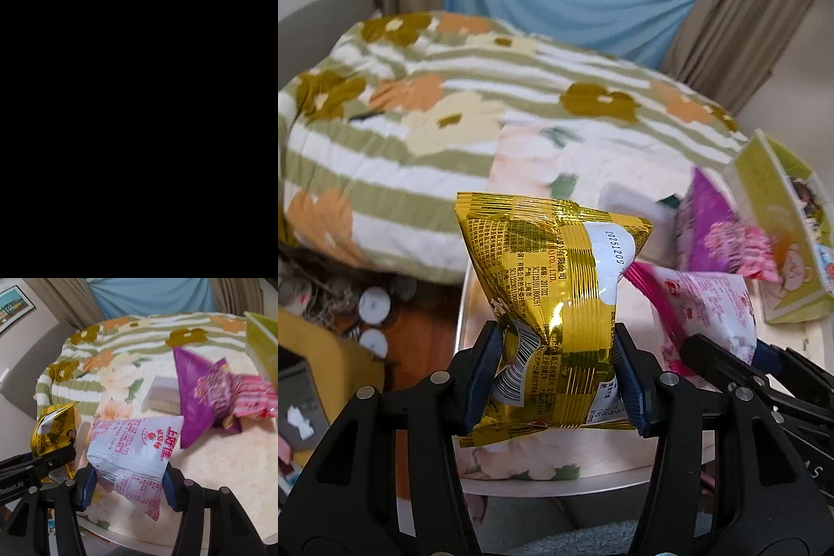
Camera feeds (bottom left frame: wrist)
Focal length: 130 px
Q: Going by depth from the camera, is the spot at pixel (100, 391) the nearer one relative to the white-and-pink snack bag at (134, 451)?
A: No
Q: What is the depth value of the purple snack bag at (198, 398) (m)?
A: 0.154
Q: how far away is the spot at pixel (207, 491) from the camera in this shot
In m, please.
A: 0.067
Q: Now find how far the white-and-pink snack bag at (134, 451) is from the spot at pixel (100, 391). In m, please.
A: 0.635
